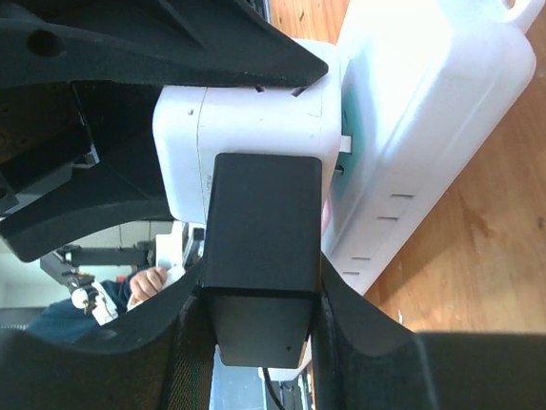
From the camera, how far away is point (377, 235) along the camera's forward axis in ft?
0.507

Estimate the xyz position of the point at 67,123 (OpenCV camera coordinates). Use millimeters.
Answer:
(-81, -32, 162)

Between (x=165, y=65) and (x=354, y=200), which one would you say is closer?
(x=165, y=65)

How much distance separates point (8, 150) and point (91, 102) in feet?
0.115

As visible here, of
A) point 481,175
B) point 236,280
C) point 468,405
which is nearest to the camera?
point 468,405

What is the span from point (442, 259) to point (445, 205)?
25 millimetres

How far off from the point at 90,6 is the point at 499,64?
124 millimetres

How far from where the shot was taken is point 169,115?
0.122m

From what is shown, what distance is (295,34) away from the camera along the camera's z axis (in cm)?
38.6

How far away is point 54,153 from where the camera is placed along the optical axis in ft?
0.561

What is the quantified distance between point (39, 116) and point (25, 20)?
1.92 inches

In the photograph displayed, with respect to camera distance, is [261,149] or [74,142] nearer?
[261,149]

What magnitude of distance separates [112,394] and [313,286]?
0.073m

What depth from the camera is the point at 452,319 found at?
0.176 m

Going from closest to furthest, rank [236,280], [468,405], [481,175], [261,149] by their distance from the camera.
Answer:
[468,405] < [236,280] < [261,149] < [481,175]

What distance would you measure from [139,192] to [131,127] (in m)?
0.034

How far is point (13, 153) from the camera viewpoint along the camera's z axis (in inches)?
5.94

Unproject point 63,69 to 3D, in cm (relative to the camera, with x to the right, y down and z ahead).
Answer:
(-6.0, -3.9, 11.8)

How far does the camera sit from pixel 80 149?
178 mm

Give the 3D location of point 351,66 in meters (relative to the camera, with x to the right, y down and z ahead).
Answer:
(0.028, -0.050, 0.146)

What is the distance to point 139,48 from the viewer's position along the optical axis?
0.118 m

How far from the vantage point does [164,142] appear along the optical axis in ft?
0.410

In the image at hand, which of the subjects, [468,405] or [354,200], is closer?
[468,405]
